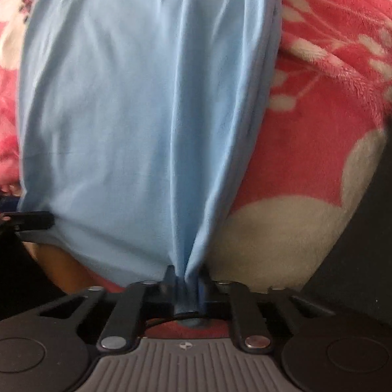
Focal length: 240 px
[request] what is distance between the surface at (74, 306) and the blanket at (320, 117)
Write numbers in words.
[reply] Fourteen centimetres.
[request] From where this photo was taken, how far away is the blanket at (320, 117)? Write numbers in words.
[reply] Eleven centimetres.
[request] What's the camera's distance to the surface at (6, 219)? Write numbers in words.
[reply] Seventeen centimetres.
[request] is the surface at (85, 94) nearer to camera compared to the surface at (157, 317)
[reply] No.
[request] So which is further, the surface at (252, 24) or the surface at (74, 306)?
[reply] The surface at (252, 24).
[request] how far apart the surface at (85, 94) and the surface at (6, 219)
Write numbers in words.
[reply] Thirteen centimetres.
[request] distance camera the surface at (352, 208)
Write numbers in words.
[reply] Twelve centimetres.
